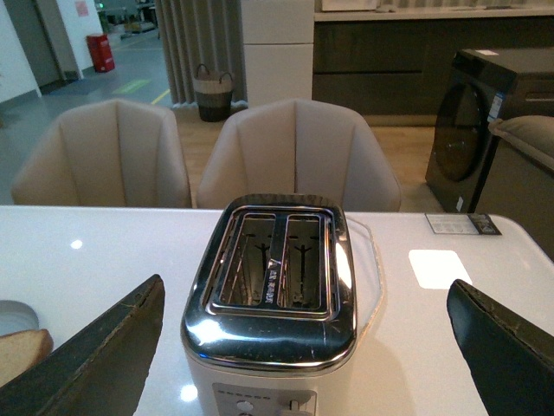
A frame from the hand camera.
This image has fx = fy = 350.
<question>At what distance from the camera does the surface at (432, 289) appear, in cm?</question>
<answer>About 57.6cm</answer>
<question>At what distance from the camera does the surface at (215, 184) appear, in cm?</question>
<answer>About 83.1cm</answer>
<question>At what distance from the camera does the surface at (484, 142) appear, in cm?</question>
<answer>About 166.6cm</answer>
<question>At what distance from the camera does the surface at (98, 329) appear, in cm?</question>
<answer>About 7.5cm</answer>
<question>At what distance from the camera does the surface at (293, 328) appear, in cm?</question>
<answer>About 28.0cm</answer>
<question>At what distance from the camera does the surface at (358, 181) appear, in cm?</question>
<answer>About 88.1cm</answer>
